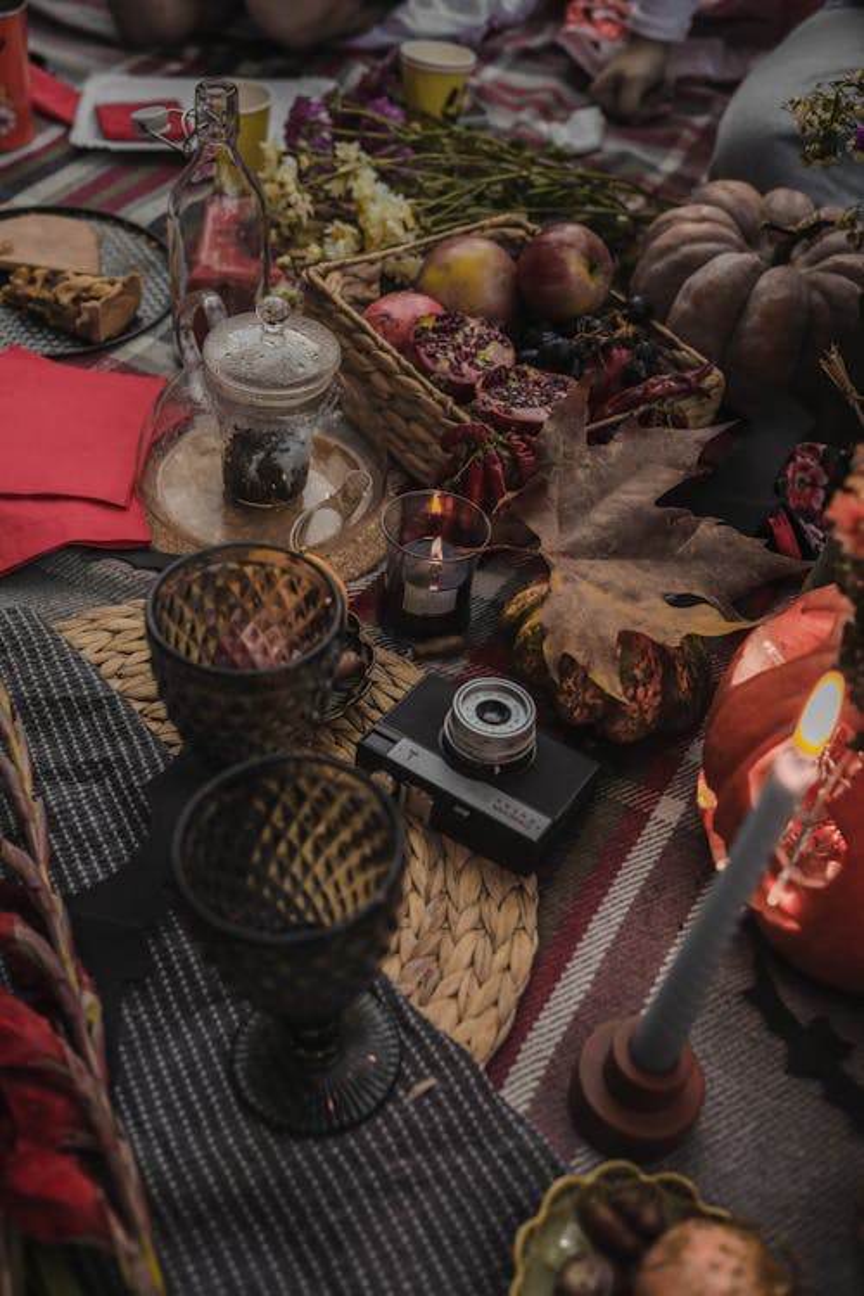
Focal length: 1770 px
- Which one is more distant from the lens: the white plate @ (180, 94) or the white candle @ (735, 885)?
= white plate
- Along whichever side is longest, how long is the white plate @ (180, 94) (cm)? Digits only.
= 24.0
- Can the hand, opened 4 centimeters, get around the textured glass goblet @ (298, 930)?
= Nope.
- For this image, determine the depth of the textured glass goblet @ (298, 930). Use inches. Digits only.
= 30.7
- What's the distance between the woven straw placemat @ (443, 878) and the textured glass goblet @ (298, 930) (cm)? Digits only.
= 15.7
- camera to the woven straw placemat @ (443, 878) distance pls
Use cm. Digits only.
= 92.3
